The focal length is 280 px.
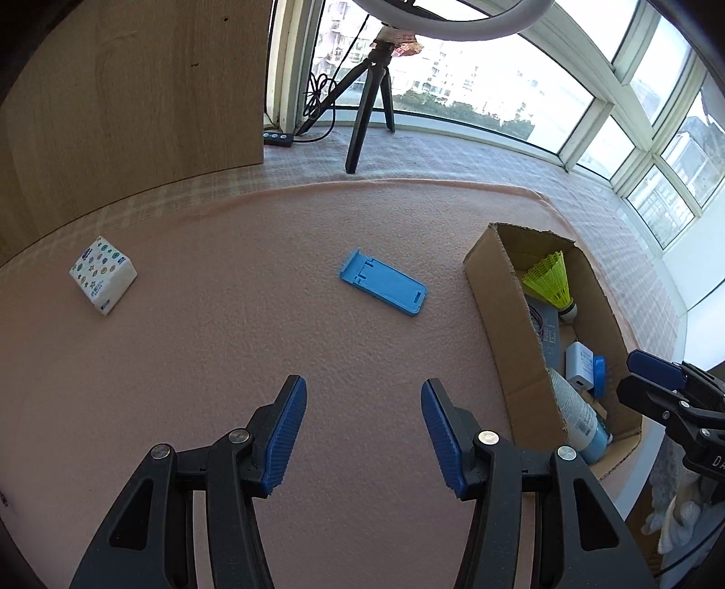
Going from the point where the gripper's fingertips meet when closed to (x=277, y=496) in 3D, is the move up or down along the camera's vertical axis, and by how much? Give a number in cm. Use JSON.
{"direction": "down", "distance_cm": 9.8}

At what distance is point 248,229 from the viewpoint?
26.6cm

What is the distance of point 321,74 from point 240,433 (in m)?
0.44

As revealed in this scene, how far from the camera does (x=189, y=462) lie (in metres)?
0.07

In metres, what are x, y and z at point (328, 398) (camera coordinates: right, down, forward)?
(-0.027, 0.069, 0.203)

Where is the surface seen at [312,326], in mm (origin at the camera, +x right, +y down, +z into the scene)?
(-43, 15, 230)

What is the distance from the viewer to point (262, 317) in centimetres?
22.3

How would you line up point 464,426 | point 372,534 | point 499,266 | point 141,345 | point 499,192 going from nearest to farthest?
point 464,426 → point 372,534 → point 141,345 → point 499,266 → point 499,192

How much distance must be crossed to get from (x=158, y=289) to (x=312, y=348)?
16.0 cm

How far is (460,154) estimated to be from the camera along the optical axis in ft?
1.57

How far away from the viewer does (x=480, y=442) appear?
72mm

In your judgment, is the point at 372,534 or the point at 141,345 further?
the point at 141,345

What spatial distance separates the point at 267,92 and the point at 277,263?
1.114 feet

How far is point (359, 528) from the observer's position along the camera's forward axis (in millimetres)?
157

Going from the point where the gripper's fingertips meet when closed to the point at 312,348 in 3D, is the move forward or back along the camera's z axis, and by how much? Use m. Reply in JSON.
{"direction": "forward", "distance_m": 0.090}

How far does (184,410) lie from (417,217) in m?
0.32

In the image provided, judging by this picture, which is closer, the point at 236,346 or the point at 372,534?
the point at 372,534

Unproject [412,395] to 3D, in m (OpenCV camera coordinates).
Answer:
(0.040, 0.071, 0.218)

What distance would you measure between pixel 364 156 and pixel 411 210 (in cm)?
13.5

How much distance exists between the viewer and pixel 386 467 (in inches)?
7.28

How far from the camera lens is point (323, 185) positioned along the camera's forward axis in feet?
1.05

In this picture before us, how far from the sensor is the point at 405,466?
18.8cm

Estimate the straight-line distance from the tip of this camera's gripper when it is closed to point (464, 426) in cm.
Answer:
5.9

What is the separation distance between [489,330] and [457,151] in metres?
0.42

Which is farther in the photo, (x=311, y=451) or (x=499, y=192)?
(x=499, y=192)

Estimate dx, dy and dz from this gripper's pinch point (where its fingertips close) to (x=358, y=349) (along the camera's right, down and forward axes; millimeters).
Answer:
(-4, -1, 98)

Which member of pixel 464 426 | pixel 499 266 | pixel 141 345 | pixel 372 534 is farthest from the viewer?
pixel 499 266
